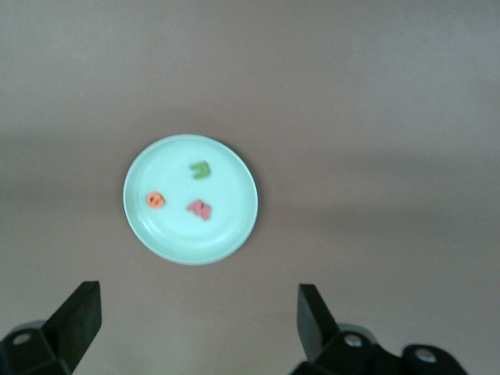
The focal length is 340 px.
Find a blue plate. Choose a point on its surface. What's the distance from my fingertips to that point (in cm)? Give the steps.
Where the fingertips would meet: at (202, 291), depth ≈ 16.4 cm
Blue plate: at (190, 191), depth ≈ 51.0 cm
Ahead = object depth - fingertip depth = 51.0 - 16.4 = 34.6 cm
Right of the fingertips ≈ -4.0 cm
Down from the fingertips ≈ -2.6 cm
Distance = √(ahead² + right² + down²) = √(34.6² + (-4.0)² + (-2.6)²) = 34.9 cm
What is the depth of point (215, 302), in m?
0.560
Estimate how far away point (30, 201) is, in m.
0.538
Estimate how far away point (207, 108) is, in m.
0.482
